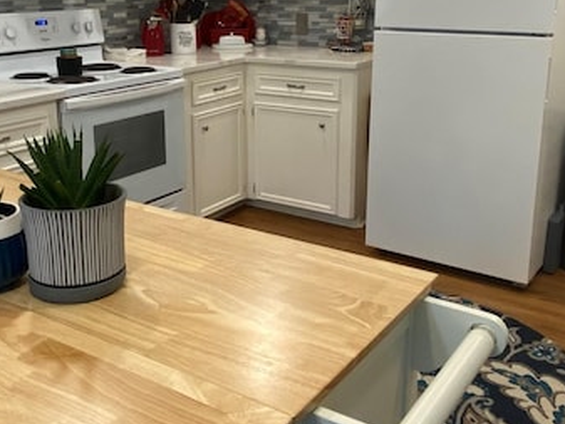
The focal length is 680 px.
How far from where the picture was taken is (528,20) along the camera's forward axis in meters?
2.68

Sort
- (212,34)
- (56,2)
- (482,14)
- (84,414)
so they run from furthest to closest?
1. (212,34)
2. (56,2)
3. (482,14)
4. (84,414)

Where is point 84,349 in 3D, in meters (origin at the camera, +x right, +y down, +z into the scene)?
(-0.26, 0.18, 0.89)

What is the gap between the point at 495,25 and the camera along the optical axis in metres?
2.75

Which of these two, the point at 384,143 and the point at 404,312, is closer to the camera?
the point at 404,312

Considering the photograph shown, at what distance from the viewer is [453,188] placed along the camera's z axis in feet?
10.1

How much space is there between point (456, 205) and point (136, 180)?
56.9 inches

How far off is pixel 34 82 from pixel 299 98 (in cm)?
140

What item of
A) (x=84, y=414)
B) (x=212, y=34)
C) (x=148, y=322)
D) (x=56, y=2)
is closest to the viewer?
(x=84, y=414)

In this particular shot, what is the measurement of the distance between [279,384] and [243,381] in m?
0.04

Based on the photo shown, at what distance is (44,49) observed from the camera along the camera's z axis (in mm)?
3213

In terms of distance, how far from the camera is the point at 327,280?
43.6 inches

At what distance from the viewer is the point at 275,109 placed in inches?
145

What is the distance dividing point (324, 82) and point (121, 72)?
1.05 m

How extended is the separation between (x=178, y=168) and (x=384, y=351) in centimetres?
235

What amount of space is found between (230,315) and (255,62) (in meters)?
2.85

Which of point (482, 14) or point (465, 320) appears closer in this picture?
point (465, 320)

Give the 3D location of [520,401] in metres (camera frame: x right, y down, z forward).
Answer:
(0.77, 0.61, 2.33)

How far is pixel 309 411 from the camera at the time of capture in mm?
810

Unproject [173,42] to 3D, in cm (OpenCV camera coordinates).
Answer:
(-64, -99, 384)

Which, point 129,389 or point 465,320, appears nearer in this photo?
point 129,389

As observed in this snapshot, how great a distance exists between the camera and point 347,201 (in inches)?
144

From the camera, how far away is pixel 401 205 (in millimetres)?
3232
